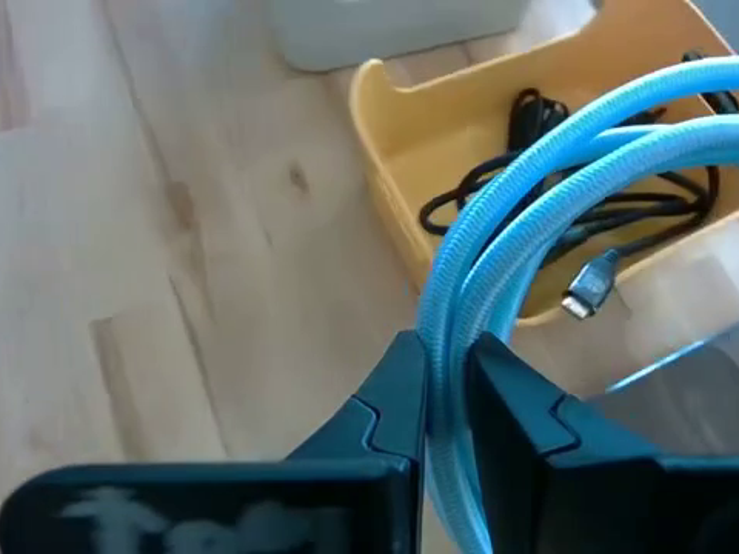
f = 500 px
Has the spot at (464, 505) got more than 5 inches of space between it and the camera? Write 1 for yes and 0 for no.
0

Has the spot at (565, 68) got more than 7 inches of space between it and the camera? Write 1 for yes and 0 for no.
1

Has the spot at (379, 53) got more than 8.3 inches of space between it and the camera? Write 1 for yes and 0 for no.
1

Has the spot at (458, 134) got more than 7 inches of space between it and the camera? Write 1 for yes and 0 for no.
1

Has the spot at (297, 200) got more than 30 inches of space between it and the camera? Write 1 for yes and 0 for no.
0

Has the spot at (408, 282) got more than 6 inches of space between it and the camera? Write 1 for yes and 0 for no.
1

